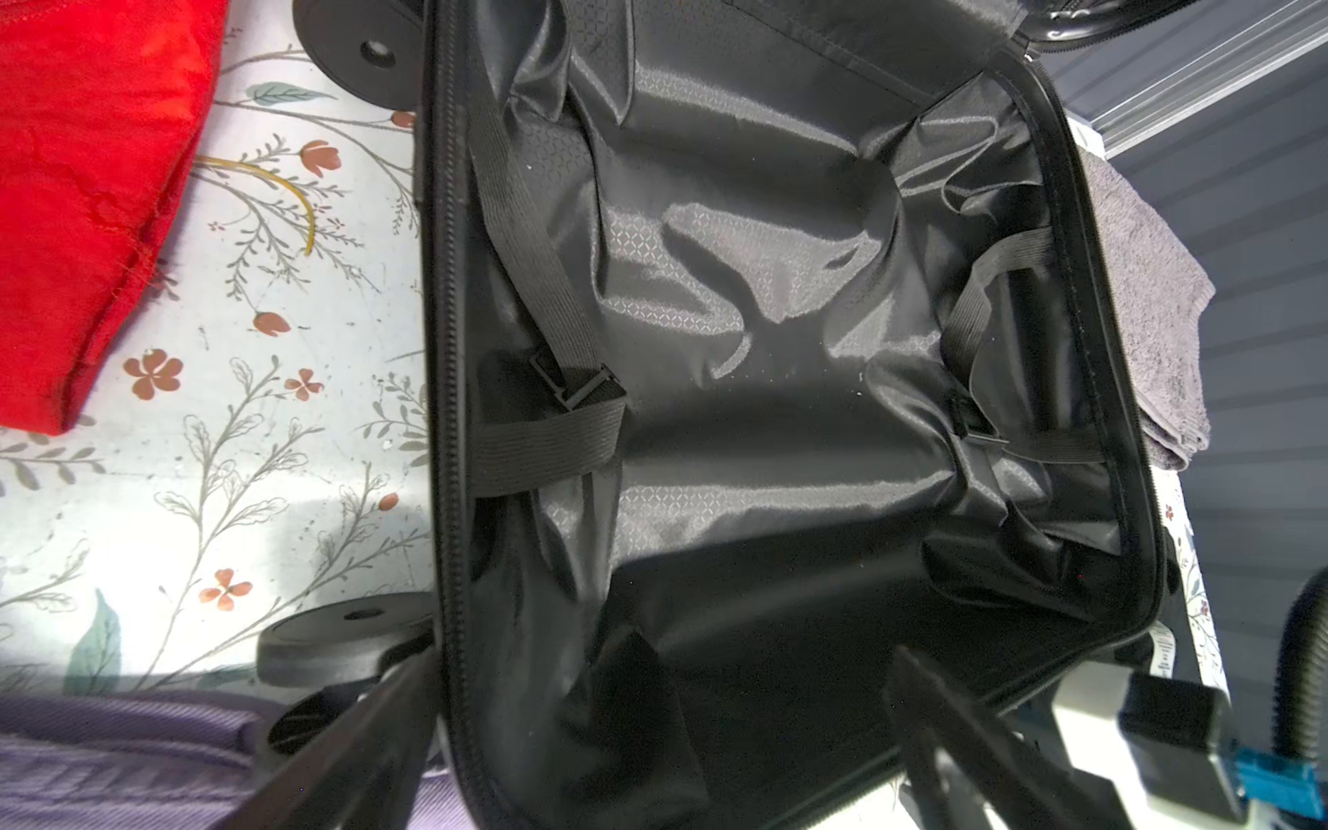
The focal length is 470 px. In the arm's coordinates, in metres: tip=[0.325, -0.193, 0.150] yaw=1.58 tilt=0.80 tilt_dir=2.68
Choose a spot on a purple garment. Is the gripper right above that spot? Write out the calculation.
Purple garment: at (145, 762)
Spot straight below the gripper: (534, 599)
Offset right in the image: about -0.117 m
Offset up in the image: about -0.034 m
Image right, in the arm's axes = (cos(yaw), sin(yaw)) = (cos(1.58), sin(1.58)) = (-0.009, 1.000)
Image up, in the arm's axes = (-sin(yaw), cos(yaw)) = (-1.000, -0.009)
Move = offset right * image right + offset up * image up = -0.117 * (-0.009, 1.000) + (-0.034) * (-1.000, -0.009) = (0.035, -0.117) m
Target = tip + move = (0.325, -0.193) + (0.035, -0.117) = (0.360, -0.310) m
Distance to move = sqrt(0.035^2 + (-0.117)^2) = 0.122 m
Lined up (within 0.02 m)? 0.122 >= 0.02, so no
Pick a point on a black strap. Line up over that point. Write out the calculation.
Black strap: at (1021, 252)
Spot straight below the gripper: (534, 599)
Offset right in the image: about 0.295 m
Offset up in the image: about 0.196 m
Image right, in the arm's axes = (cos(yaw), sin(yaw)) = (cos(1.58), sin(1.58)) = (-0.009, 1.000)
Image up, in the arm's axes = (-sin(yaw), cos(yaw)) = (-1.000, -0.009)
Move = offset right * image right + offset up * image up = 0.295 * (-0.009, 1.000) + 0.196 * (-1.000, -0.009) = (-0.199, 0.293) m
Target = tip + move = (0.325, -0.193) + (-0.199, 0.293) = (0.126, 0.100) m
Distance to move = sqrt((-0.199)^2 + 0.293^2) = 0.354 m
Already lined up (within 0.02 m)? 0.354 >= 0.02, so no
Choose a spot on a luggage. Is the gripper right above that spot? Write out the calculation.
Luggage: at (790, 445)
Spot straight below the gripper: (534, 599)
Offset right in the image: about 0.130 m
Offset up in the image: about 0.071 m
Image right, in the arm's axes = (cos(yaw), sin(yaw)) = (cos(1.58), sin(1.58)) = (-0.009, 1.000)
Image up, in the arm's axes = (-sin(yaw), cos(yaw)) = (-1.000, -0.009)
Move = offset right * image right + offset up * image up = 0.130 * (-0.009, 1.000) + 0.071 * (-1.000, -0.009) = (-0.072, 0.129) m
Target = tip + move = (0.325, -0.193) + (-0.072, 0.129) = (0.253, -0.064) m
Distance to move = sqrt((-0.072)^2 + 0.129^2) = 0.148 m
Lined up (within 0.02 m)? 0.148 >= 0.02, so no
